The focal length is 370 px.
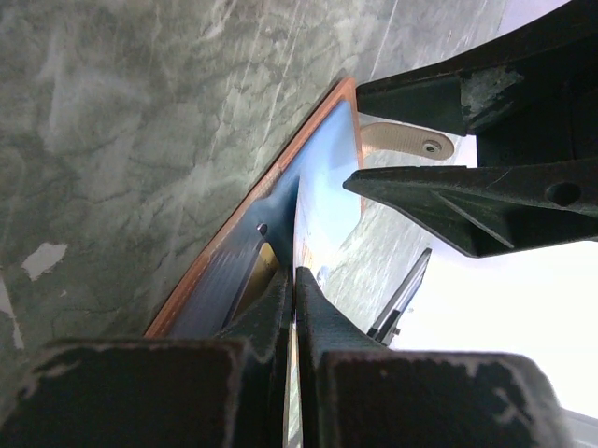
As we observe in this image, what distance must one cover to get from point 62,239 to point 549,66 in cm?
18.0

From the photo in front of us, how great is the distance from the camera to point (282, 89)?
130 mm

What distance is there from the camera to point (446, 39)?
0.289 metres

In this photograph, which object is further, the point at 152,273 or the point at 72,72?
the point at 152,273

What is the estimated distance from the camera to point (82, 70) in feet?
0.237

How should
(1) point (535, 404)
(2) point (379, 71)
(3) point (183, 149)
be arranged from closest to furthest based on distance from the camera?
(1) point (535, 404), (3) point (183, 149), (2) point (379, 71)

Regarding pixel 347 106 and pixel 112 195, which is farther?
pixel 347 106

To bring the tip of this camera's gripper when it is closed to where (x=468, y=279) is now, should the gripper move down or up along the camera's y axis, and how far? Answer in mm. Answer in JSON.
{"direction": "down", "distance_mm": 82}

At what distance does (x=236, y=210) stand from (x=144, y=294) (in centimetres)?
4.2

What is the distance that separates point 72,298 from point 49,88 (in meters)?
0.048

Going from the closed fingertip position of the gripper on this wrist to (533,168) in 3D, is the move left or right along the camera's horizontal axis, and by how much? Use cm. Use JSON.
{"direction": "right", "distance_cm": 8.2}

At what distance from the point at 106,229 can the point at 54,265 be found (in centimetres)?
1.4

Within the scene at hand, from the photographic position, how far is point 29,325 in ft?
0.266

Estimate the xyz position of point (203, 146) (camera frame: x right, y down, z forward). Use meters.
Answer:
(-0.028, -0.024, 0.107)

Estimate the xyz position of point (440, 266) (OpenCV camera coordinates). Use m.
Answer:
(0.281, 0.079, 0.720)

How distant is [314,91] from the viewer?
14.9cm

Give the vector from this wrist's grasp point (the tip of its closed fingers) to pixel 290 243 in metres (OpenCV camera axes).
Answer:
(-0.005, -0.011, 0.016)

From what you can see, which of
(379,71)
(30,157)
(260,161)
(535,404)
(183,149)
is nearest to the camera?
(535,404)

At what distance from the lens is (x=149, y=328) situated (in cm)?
11.4

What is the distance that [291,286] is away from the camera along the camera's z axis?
11.8 centimetres

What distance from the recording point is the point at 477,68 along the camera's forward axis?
0.149 metres

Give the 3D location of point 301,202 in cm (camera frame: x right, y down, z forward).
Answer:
(0.1, -1.1, 16.2)

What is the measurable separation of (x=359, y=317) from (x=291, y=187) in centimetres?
25.1

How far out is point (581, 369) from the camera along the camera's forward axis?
1.994 ft

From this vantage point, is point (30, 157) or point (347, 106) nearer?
point (30, 157)

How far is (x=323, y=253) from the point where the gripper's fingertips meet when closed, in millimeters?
64

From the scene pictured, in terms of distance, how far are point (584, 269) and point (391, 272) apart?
366 millimetres
